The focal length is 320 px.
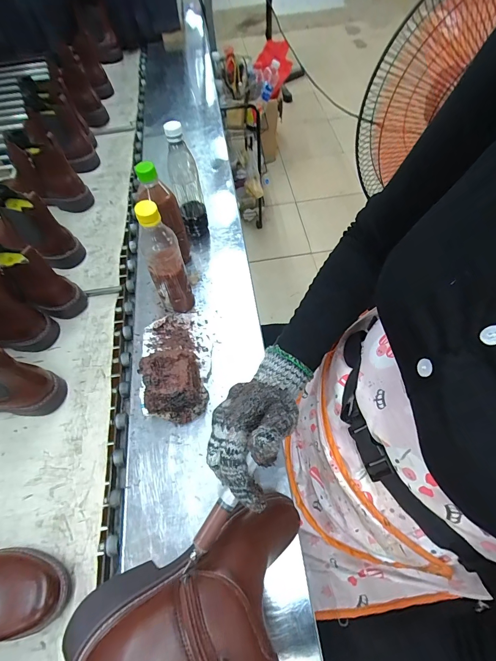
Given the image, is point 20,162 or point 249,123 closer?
point 20,162

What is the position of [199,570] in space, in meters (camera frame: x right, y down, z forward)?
(-0.046, 0.227, 0.300)

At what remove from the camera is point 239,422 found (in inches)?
11.88

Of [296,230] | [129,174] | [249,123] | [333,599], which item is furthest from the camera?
[296,230]

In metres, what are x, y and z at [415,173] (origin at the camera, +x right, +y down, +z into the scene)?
(0.152, -0.143, 0.294)

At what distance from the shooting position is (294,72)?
2.093m

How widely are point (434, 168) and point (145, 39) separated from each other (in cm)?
161.5

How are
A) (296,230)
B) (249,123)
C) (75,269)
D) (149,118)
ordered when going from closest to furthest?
(75,269), (149,118), (249,123), (296,230)

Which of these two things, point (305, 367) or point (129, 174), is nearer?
point (305, 367)

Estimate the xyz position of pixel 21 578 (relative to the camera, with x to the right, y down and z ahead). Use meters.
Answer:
(-0.280, 0.307, 0.392)

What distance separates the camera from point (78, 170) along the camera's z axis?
84.4 cm

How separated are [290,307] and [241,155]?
0.715m

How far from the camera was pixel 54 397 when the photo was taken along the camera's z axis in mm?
529

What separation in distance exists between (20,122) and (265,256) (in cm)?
105.5

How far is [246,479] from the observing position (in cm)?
29.3

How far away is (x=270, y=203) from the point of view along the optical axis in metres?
1.718

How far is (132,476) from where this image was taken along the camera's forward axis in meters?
0.455

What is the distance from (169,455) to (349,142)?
2.189 m

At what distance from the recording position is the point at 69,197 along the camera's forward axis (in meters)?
0.761

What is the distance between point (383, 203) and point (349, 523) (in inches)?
14.05

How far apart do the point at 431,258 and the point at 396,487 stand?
8.63 inches

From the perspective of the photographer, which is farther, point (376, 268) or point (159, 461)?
point (159, 461)

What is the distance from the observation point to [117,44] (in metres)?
1.243
